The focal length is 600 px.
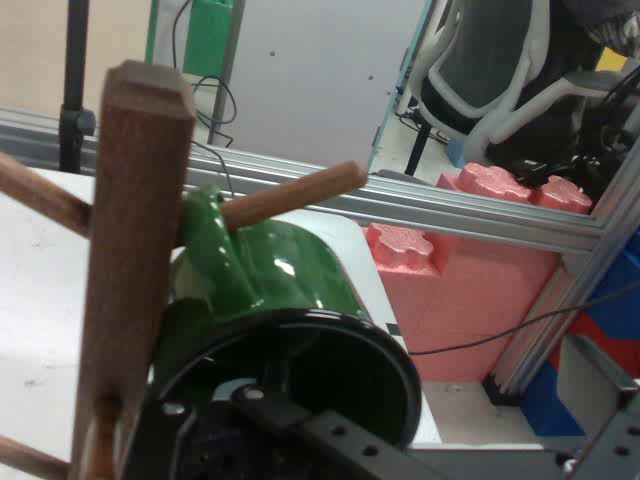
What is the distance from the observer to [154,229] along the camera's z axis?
6.77 inches

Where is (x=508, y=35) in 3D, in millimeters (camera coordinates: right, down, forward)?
(437, -474, 1414)

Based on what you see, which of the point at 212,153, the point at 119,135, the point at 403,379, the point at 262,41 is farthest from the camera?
the point at 262,41

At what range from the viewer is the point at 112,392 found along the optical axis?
203 millimetres

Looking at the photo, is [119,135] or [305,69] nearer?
[119,135]

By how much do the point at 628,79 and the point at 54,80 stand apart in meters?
1.11

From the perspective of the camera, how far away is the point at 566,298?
1.23m

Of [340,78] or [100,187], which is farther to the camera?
[340,78]

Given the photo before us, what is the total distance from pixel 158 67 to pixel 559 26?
1.36 meters

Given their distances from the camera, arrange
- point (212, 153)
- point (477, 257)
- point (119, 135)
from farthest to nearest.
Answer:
point (477, 257)
point (212, 153)
point (119, 135)

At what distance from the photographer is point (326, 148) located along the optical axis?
117.1 centimetres

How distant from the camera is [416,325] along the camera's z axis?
126.1 cm

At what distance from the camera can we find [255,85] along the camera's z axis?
3.539 feet

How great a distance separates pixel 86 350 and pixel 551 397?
4.433 ft

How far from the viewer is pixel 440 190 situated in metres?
1.06

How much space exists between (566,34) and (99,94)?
99.1cm

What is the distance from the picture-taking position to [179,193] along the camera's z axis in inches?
6.66

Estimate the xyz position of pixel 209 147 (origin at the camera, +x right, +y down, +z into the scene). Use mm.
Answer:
(-166, -139, 913)

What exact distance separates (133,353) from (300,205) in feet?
0.24

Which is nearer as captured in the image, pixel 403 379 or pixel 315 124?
pixel 403 379

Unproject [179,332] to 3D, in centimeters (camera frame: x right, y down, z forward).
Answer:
(-4.3, 2.8, 18.6)

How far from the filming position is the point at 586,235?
113.7 cm

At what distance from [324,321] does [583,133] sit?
1.33 m
